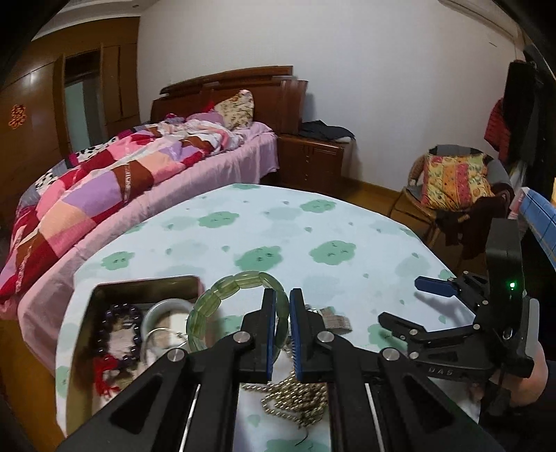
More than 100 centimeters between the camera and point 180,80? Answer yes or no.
yes
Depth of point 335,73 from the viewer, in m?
Roughly 1.323 meters.
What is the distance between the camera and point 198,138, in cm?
The camera is 114.2 centimeters from point 198,138.
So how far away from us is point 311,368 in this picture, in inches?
It's about 2.6 inches away.
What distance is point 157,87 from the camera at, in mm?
It's roughly 2027 millimeters from the lens.
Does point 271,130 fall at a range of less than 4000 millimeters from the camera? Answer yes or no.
yes
